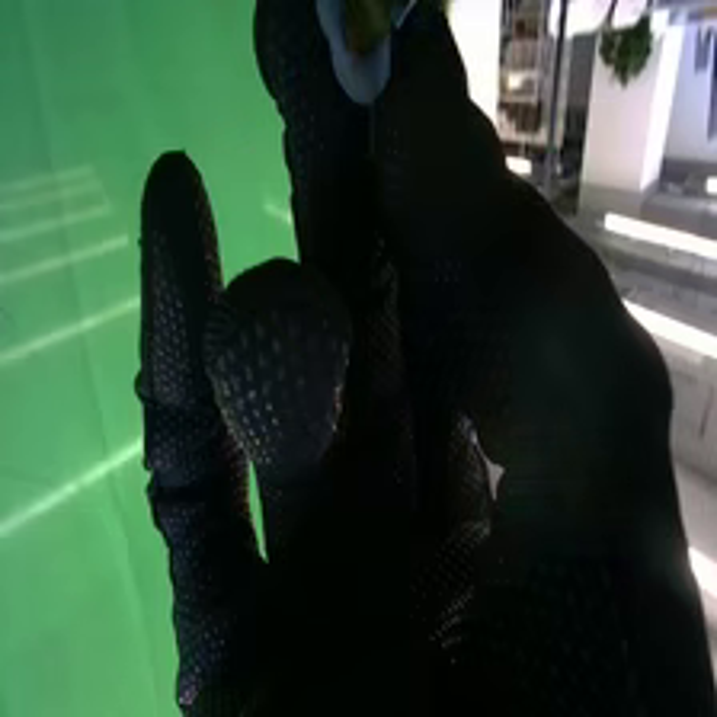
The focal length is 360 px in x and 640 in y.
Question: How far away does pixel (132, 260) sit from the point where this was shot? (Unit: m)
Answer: 0.560m.

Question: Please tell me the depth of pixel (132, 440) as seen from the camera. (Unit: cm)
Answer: Around 59.2cm.

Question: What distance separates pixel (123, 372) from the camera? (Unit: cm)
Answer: Its depth is about 57.2cm.

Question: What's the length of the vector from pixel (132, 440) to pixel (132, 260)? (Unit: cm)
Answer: Roughly 16.6cm in a straight line.

